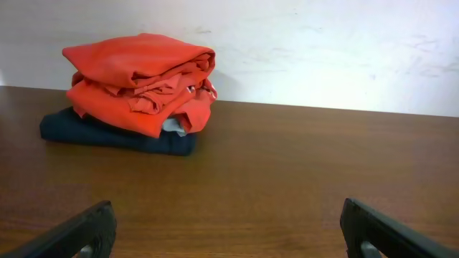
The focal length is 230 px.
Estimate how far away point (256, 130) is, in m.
0.508
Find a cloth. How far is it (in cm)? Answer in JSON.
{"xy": [140, 83], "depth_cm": 34.3}
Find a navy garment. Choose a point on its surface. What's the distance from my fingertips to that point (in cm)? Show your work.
Where the fingertips would meet: at (227, 211), depth ≈ 9.5 cm
Navy garment: at (64, 128), depth ≈ 39.5 cm
Ahead = object depth - fingertip depth = 39.5 - 9.5 = 30.0 cm
Right of the fingertips ≈ -28.1 cm
Down from the fingertips ≈ -3.5 cm
Distance = sqrt(ahead^2 + right^2 + down^2) = sqrt(30.0^2 + (-28.1)^2 + (-3.5)^2) = 41.3 cm
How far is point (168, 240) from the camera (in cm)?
26.7
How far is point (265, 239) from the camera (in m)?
0.279
